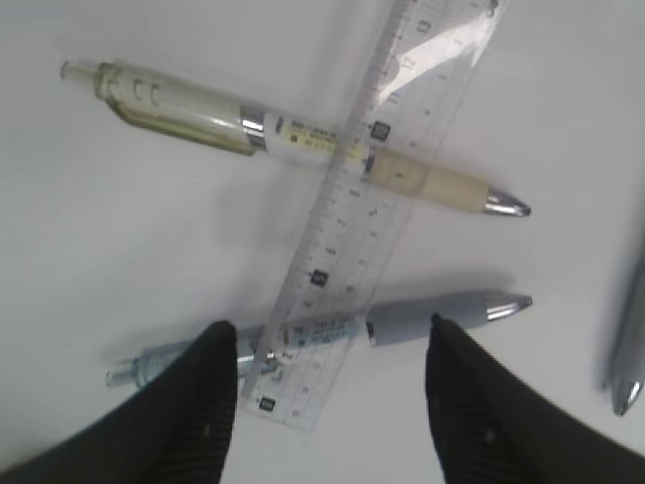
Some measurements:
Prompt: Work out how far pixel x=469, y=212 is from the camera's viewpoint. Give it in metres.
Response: roughly 0.162 metres

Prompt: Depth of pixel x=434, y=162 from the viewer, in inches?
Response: roughly 6.2 inches

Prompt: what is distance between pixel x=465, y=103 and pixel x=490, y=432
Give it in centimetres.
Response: roughly 10.3 centimetres

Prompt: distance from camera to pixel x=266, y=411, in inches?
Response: roughly 7.1 inches

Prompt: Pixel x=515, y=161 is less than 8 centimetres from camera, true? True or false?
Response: false

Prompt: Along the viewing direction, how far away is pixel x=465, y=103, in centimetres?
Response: roughly 15.4 centimetres

